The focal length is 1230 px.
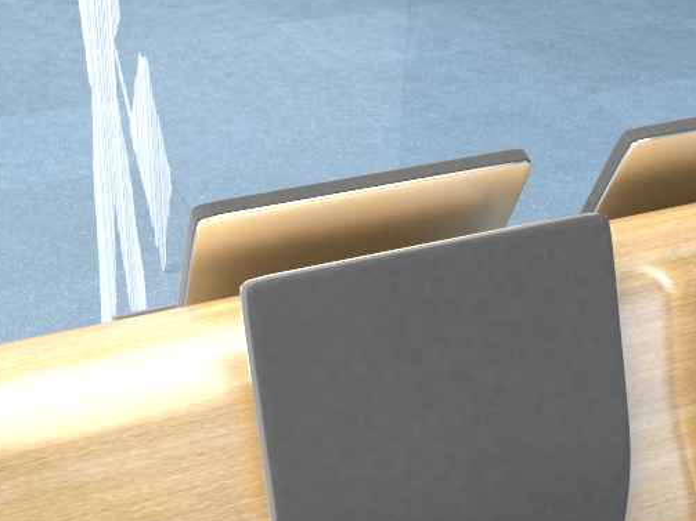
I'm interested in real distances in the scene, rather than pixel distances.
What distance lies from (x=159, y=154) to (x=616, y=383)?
64.0 inches

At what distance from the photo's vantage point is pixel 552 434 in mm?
1576

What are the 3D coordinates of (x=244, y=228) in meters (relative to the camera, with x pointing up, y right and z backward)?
(0.04, -0.13, -1.59)

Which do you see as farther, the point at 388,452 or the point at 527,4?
the point at 527,4

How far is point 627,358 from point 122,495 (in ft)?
2.32

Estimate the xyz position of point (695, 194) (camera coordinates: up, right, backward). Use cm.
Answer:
(11, 55, -196)

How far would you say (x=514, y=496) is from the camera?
1.57 metres

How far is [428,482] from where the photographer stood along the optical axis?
1516 mm

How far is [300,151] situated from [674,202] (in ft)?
6.21

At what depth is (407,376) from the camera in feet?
4.87

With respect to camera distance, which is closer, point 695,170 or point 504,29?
point 695,170

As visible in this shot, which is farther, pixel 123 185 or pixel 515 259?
pixel 123 185

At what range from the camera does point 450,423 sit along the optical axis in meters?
1.52

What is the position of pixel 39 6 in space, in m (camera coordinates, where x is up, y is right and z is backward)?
(1.00, -1.21, -4.75)

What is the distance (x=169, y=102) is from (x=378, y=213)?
245cm

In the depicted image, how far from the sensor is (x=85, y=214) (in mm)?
3339

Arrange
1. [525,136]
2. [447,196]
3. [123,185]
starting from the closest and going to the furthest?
[447,196] < [123,185] < [525,136]

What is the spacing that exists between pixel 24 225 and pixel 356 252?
70.2 inches

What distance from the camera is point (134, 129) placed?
105 inches

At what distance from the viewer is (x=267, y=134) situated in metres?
3.81

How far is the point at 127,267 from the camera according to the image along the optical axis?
2.70 meters

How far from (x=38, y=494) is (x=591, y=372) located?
2.30ft

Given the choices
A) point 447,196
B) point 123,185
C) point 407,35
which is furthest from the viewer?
point 407,35
